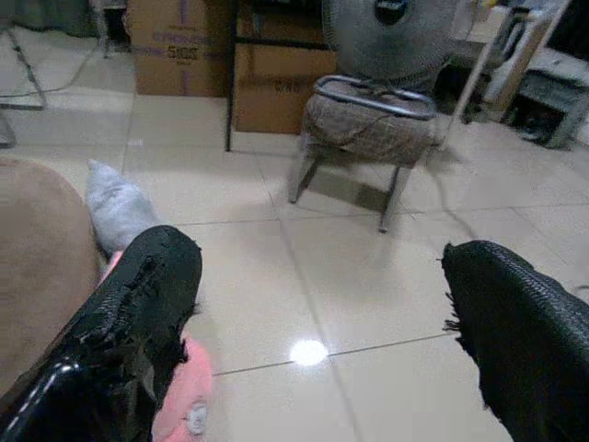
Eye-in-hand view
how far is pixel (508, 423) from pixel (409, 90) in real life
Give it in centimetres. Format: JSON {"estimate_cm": 139.2}
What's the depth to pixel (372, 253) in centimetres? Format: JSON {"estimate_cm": 123.9}
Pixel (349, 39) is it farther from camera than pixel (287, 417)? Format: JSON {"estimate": true}
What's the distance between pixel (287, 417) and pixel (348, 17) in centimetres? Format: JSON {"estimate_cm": 107.4}
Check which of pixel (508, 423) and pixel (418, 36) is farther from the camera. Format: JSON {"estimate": "pixel (418, 36)"}
